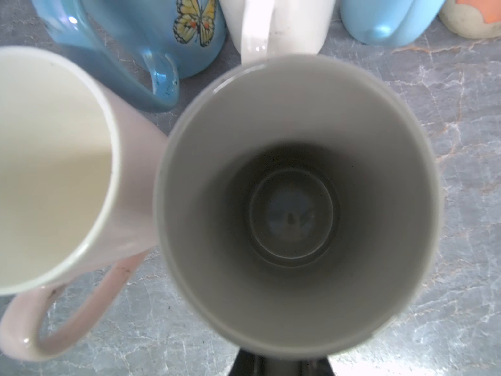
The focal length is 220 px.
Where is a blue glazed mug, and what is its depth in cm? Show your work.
Position in the image: (390, 23)
Edge pixels: (343, 23), (430, 23)
Apparent size = 430 - 343 = 87 px
True size ≈ 6.5 cm
Distance from the camera = focal length × true size / apparent size = 220 × 6.5 / 87 = 16.4 cm
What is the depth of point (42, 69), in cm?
8.4
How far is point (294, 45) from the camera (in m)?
0.153
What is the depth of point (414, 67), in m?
0.183
